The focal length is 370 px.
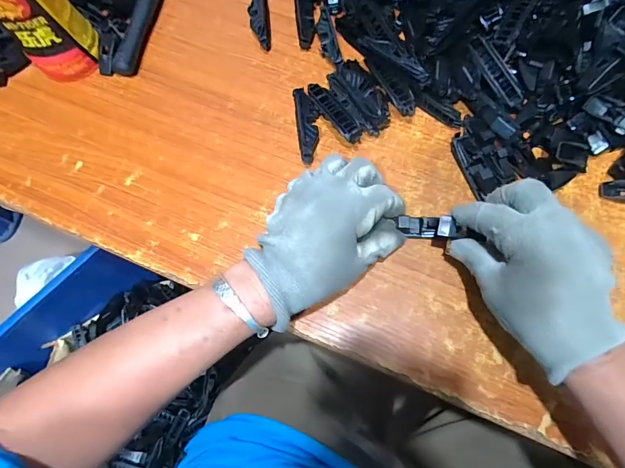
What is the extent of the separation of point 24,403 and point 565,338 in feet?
1.124

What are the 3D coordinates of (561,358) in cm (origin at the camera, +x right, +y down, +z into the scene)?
(15.4, 7.7, 22.0)

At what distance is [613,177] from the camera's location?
0.332 metres

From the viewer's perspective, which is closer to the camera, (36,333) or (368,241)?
(368,241)

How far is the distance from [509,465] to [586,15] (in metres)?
0.439

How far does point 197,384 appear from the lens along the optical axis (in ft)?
2.169

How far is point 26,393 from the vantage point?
0.248 metres

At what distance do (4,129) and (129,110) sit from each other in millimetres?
130

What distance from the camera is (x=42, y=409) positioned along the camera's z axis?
9.64 inches

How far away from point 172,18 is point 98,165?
19.3 cm

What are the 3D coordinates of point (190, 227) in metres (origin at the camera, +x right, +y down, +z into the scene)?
(-0.112, -0.006, 0.351)

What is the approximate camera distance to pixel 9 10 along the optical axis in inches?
13.69

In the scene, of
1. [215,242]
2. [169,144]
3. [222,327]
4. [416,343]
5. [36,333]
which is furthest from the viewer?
[36,333]

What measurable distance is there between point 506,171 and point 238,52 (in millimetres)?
306

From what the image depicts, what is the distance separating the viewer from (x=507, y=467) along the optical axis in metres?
0.364

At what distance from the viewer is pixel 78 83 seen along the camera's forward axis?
0.420 metres

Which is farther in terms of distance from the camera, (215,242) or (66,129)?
(66,129)

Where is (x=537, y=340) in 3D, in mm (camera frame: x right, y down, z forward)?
(144, 68, 230)

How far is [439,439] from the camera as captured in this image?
390 millimetres

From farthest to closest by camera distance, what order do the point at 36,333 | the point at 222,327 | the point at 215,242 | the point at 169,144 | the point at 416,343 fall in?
1. the point at 36,333
2. the point at 169,144
3. the point at 215,242
4. the point at 416,343
5. the point at 222,327

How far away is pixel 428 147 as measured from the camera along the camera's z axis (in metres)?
0.362

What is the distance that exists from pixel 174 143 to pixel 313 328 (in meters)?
0.228

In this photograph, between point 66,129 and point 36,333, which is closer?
point 66,129
